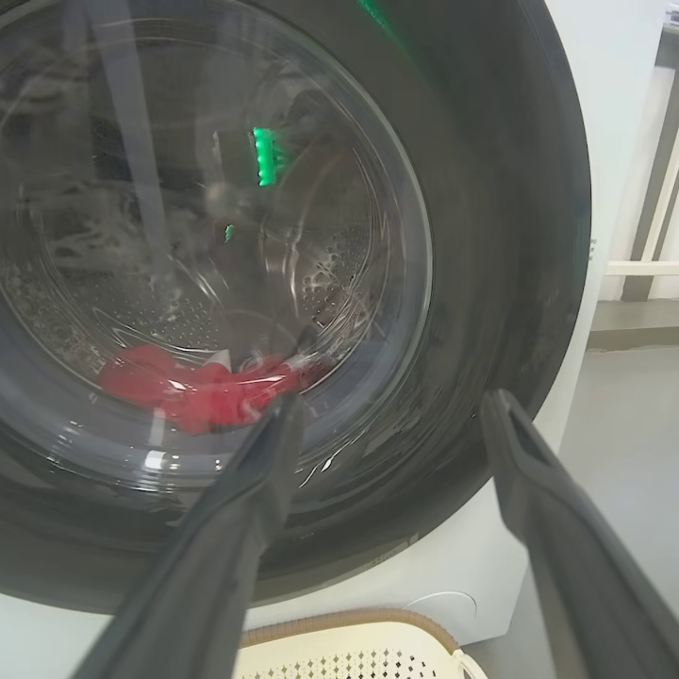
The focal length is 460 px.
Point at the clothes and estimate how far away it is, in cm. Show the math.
Pixel: (193, 391)
Edges: (209, 431), (216, 355)
Size in the image = sqrt((216 - 209)^2 + (431 - 355)^2) = 76 px
Actual size: about 7.0 cm
Distance = focal length * actual size / size in the image = 460 * 7.0 / 76 = 42.4 cm
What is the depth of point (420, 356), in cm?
32.9
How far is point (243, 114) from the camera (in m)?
0.277
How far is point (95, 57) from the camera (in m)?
0.237
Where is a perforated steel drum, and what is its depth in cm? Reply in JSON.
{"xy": [165, 304], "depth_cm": 38.3}
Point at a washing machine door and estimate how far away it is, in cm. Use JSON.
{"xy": [533, 283], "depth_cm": 29.4}
